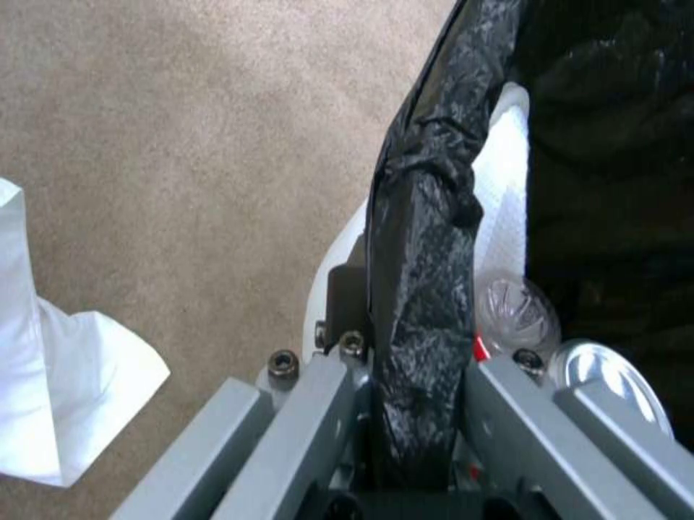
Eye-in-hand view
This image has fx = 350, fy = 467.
Input: Which is closer: the surface at (203, 102), the surface at (94, 426)?
(1) the surface at (94, 426)
(2) the surface at (203, 102)
Output: 1
Input: Given the surface at (230, 97) and the surface at (119, 145), return the one farther from the camera.
(1) the surface at (119, 145)
(2) the surface at (230, 97)
Output: 2
Input: How far from the camera would you say the surface at (50, 193) is?
(1) 239 mm
(2) 138 mm
(3) 412 mm
(4) 711 mm
Output: 3
Input: At what distance from the camera does the surface at (276, 91) appear?
(1) 172 mm
(2) 604 mm
(3) 92 mm
(4) 323 mm
Output: 2
Input: How far does the surface at (251, 308) lie from the point of view of this shot?
(1) 472 mm
(2) 826 mm
Output: 1
Input: Length of the straight line joining the surface at (251, 308) and the surface at (50, 193)?
(1) 252 mm
(2) 178 mm
(3) 125 mm
Output: 1
